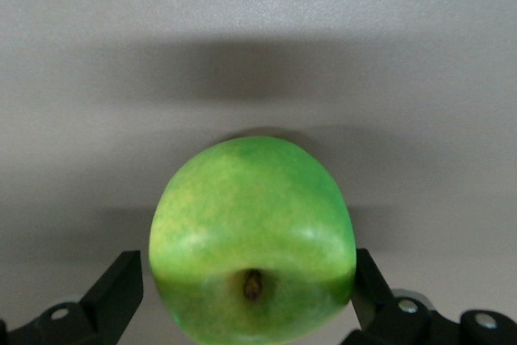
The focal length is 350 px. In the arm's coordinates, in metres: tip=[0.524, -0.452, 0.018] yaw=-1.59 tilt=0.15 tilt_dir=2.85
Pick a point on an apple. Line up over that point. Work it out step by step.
Apple: at (253, 245)
Where the gripper would land: (245, 256)
Error right in the picture: about 0.008 m
Error up in the picture: about 0.036 m
Picture right, in the arm's axes = (cos(yaw), sin(yaw)) = (cos(-1.59), sin(-1.59)) = (-0.019, -1.000)
Picture up, in the arm's axes = (-sin(yaw), cos(yaw)) = (1.000, -0.019)
Move = error right * picture right + error up * picture up = 0.008 * (-0.019, -1.000) + 0.036 * (1.000, -0.019) = (0.036, -0.009) m
Goal = tip + move = (0.524, -0.452) + (0.036, -0.009) = (0.560, -0.461) m
Distance to move = sqrt(0.036^2 + (-0.009)^2) = 0.037 m
Already lined up (within 0.02 m)? 0.037 >= 0.02, so no
